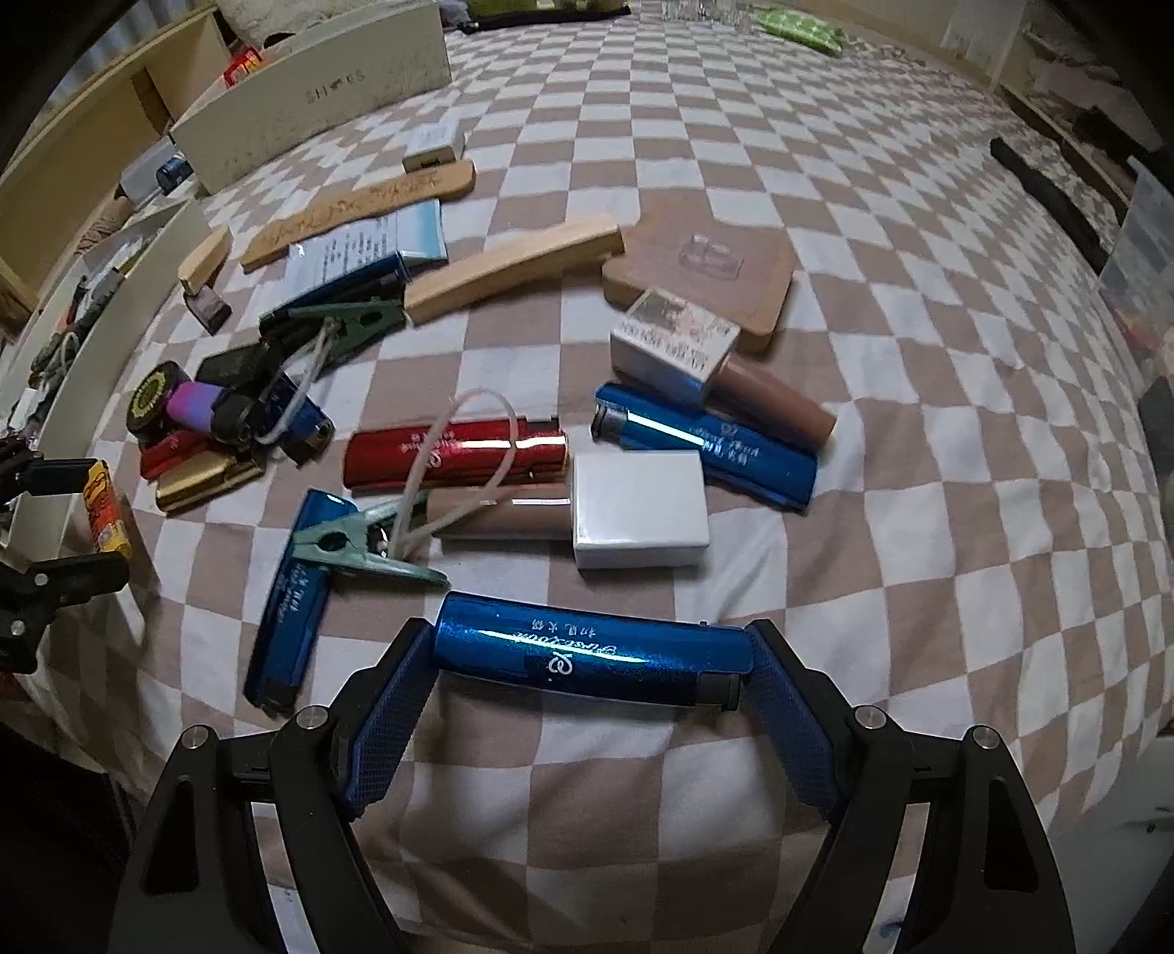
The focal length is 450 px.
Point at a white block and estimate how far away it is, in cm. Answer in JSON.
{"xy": [639, 511], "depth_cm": 12.8}
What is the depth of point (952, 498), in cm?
14.0
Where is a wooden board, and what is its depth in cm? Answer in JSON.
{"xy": [701, 272], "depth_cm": 16.5}
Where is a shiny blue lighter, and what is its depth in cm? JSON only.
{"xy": [588, 655], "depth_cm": 10.3}
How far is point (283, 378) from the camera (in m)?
0.163
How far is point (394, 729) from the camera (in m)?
0.081
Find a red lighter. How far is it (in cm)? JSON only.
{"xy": [456, 459], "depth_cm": 14.5}
